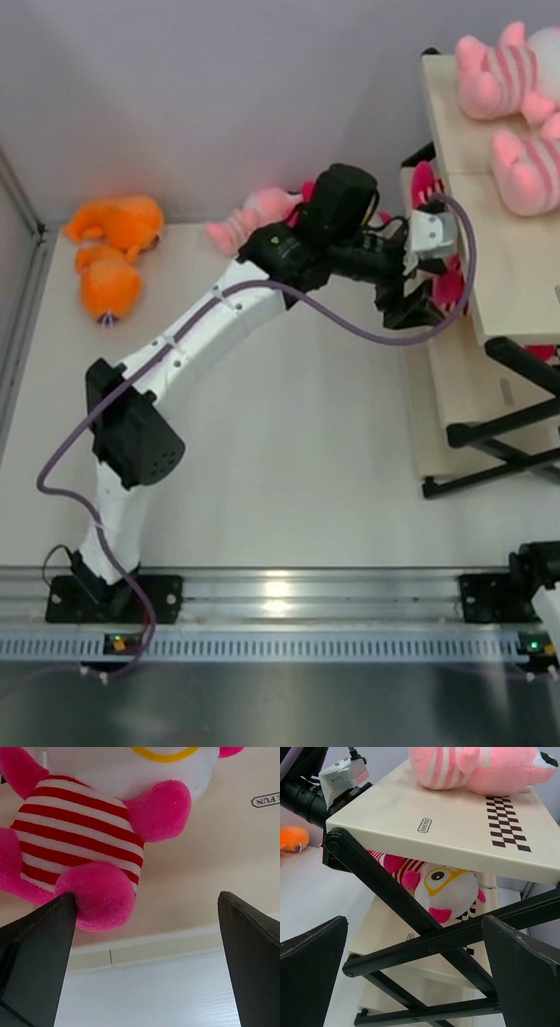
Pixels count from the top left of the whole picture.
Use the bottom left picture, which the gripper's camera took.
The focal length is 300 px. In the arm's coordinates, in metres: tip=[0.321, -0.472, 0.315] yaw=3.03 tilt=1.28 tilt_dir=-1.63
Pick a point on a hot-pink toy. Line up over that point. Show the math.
Hot-pink toy: pixel (79, 834)
Spot straight below the gripper: (161, 923)
Offset right in the picture ≈ -0.036 m
Offset up in the picture ≈ 0.038 m
Picture right, in the arm's axes = (cos(yaw), sin(yaw)) = (cos(3.03), sin(3.03)) = (-0.994, 0.111)
Picture up, in the arm's axes = (-sin(yaw), cos(yaw)) = (-0.111, -0.994)
Move = offset right × picture right + offset up × picture up = -0.036 × (-0.994, 0.111) + 0.038 × (-0.111, -0.994) = (0.032, -0.042) m
Target = tip + move = (0.321, -0.472) + (0.032, -0.042) = (0.353, -0.514) m
Distance to move = √(0.032² + (-0.042)²) = 0.053 m
Already lined up (within 0.02 m)? 0.053 ≥ 0.02, so no
